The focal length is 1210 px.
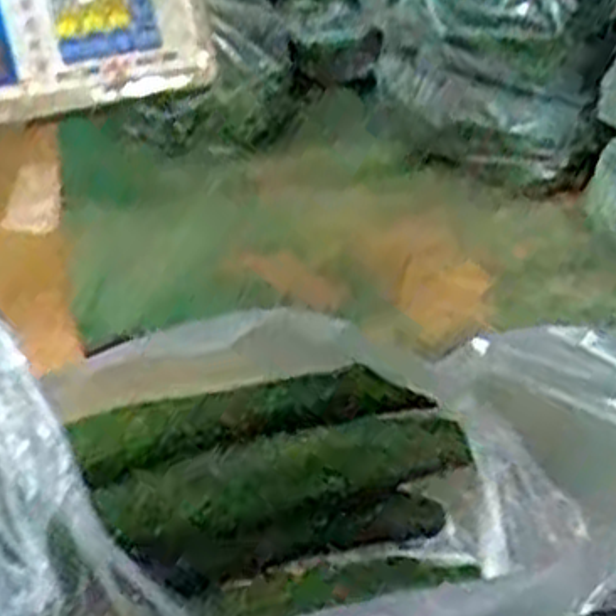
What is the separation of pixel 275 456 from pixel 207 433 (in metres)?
0.042

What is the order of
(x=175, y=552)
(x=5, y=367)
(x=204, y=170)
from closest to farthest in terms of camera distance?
1. (x=5, y=367)
2. (x=175, y=552)
3. (x=204, y=170)

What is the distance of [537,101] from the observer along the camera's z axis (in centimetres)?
152.5

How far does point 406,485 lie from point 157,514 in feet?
0.485

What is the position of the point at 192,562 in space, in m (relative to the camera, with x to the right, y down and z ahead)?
(-0.065, 0.144, 0.671)

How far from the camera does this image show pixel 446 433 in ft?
2.371

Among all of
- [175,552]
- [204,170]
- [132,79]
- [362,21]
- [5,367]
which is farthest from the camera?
[362,21]

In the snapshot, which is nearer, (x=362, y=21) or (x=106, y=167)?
(x=106, y=167)

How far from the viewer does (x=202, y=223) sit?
56.58 inches

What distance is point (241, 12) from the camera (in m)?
1.831

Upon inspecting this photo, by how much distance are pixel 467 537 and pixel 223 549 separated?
142 millimetres

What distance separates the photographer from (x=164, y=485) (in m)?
0.668

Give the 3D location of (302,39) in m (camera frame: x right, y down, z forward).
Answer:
(-0.010, -0.382, 1.774)

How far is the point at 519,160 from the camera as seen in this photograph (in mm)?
1595

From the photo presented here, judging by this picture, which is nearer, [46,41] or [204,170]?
[46,41]

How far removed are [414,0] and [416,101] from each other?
0.440ft

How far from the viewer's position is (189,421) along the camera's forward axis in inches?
26.87

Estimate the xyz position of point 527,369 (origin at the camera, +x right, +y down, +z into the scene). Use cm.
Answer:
(10.4, 3.0, 58.2)

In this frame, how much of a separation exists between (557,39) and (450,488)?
3.032 ft

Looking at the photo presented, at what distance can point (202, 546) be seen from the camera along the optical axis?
673mm

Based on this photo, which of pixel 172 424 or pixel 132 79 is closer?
pixel 172 424

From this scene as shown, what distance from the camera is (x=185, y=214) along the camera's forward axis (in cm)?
143.6

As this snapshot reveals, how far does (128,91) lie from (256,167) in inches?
25.12
